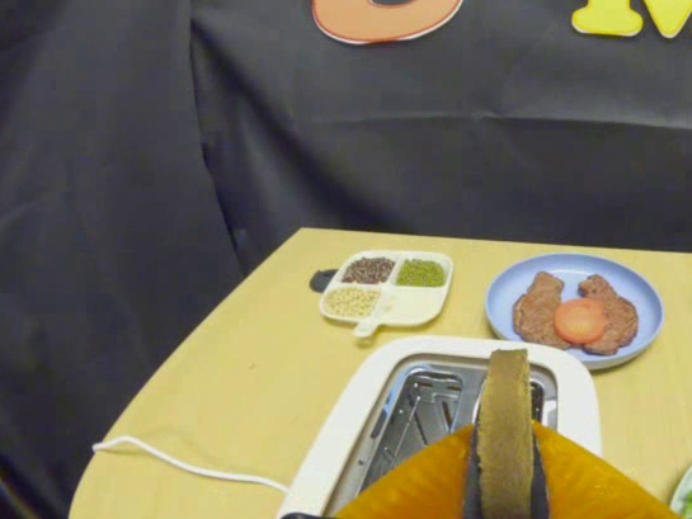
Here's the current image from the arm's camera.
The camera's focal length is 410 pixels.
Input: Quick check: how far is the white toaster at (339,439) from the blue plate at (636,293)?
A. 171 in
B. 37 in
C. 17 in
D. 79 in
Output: C. 17 in
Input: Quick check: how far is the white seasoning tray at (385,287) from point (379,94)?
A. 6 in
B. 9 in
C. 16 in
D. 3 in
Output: C. 16 in
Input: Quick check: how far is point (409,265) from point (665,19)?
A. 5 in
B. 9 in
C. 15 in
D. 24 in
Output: D. 24 in
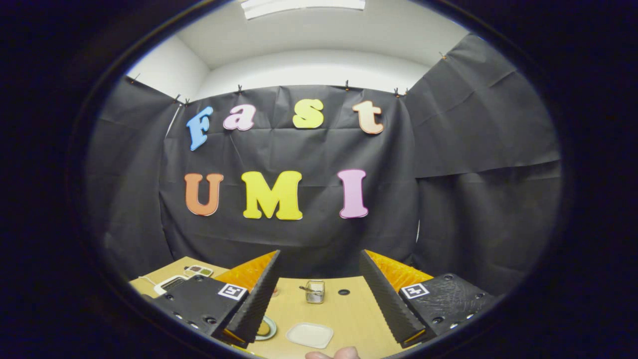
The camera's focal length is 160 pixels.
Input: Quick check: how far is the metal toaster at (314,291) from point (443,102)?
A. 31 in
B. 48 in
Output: B. 48 in
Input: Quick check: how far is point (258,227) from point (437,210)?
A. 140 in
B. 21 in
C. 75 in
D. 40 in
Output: D. 40 in
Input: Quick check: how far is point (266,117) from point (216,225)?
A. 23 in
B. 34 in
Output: B. 34 in
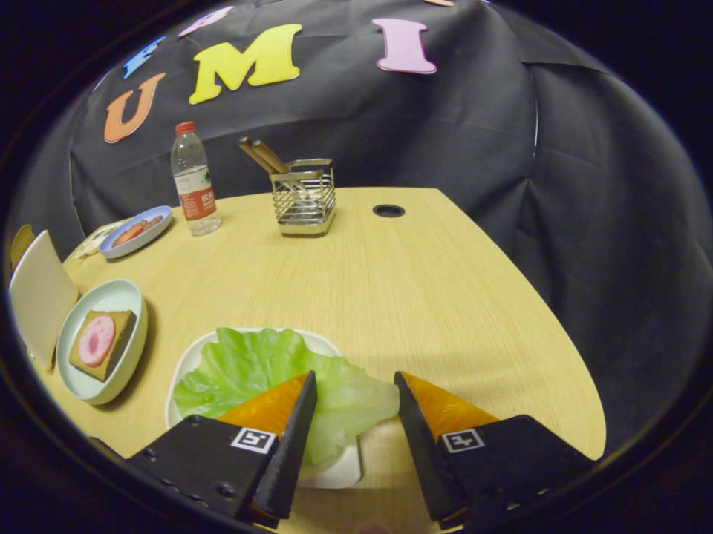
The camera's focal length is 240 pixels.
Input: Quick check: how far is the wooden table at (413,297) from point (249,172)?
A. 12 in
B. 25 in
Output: B. 25 in
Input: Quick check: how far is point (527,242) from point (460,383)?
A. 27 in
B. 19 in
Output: A. 27 in
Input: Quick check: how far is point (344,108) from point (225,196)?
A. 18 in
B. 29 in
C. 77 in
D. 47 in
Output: A. 18 in
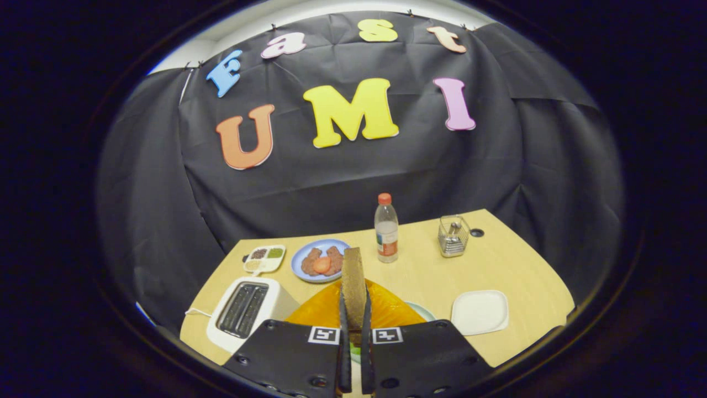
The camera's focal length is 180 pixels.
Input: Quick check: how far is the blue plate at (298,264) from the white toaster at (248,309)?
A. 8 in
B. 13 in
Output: B. 13 in
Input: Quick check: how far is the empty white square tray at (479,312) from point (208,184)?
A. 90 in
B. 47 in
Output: B. 47 in
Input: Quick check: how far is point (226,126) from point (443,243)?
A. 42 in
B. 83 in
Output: A. 42 in
